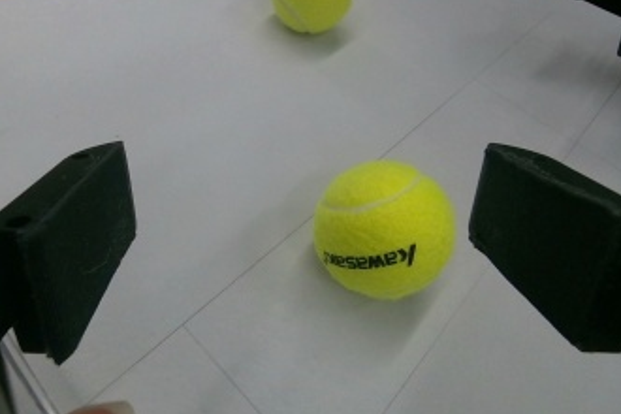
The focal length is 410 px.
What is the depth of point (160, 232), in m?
0.215
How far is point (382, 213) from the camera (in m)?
0.173
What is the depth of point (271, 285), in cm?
20.7
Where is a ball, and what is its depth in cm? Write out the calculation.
Location: (384, 228)
Edges: (326, 191), (441, 268)
Size in pixels = sqrt((441 - 326)**2 + (268 - 191)**2) = 138 px
Real size ~ 6.1 cm
Distance = focal length * real size / size in pixels = 410 * 6.1 / 138 = 18.1 cm
